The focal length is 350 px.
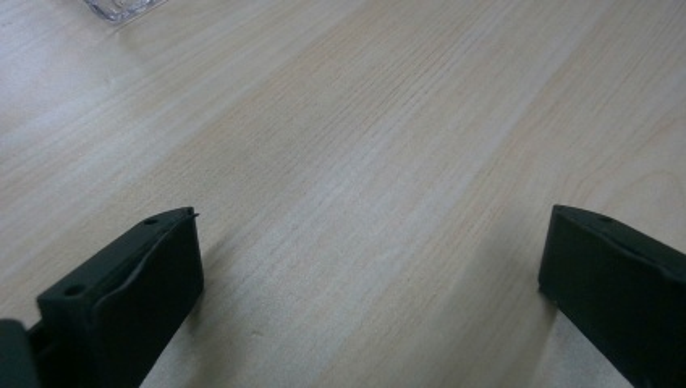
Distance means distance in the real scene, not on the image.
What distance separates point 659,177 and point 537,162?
0.041 meters

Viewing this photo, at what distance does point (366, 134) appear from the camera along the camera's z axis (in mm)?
126

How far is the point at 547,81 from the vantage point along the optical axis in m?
0.139

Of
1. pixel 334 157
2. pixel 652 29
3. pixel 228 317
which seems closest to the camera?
pixel 228 317

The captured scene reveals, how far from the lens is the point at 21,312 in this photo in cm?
9.6

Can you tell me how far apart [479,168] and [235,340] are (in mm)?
93

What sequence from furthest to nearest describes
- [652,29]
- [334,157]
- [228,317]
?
[652,29] → [334,157] → [228,317]

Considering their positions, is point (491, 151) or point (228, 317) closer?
point (228, 317)

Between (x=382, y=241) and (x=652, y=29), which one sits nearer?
(x=382, y=241)

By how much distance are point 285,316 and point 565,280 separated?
7.1 centimetres

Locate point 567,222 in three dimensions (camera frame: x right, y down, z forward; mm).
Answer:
(50, 6, 78)

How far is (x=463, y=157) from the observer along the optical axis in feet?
0.399

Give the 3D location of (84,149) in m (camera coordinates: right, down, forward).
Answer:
(-0.090, -0.016, 0.122)

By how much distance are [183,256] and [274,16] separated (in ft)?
0.391

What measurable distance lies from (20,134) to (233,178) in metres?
0.080

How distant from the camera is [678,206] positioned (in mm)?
114

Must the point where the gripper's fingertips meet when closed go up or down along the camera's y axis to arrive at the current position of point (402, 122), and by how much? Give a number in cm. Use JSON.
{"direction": "up", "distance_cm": 3.4}

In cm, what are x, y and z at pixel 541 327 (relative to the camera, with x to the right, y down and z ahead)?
(5.5, 3.7, 9.7)

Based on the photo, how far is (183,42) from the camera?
0.146 m

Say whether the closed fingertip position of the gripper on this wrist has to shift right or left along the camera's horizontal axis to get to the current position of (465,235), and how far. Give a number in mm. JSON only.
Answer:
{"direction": "right", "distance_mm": 28}

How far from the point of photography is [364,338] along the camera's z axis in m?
0.095

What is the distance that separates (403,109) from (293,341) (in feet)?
0.289

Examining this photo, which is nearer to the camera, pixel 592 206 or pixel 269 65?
pixel 592 206

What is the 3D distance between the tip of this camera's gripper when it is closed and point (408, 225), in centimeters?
1.2

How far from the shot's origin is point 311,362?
0.302 ft

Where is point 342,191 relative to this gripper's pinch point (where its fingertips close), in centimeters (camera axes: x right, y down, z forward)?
(-1.0, -0.8, 0.2)

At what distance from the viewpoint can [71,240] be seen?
0.350ft
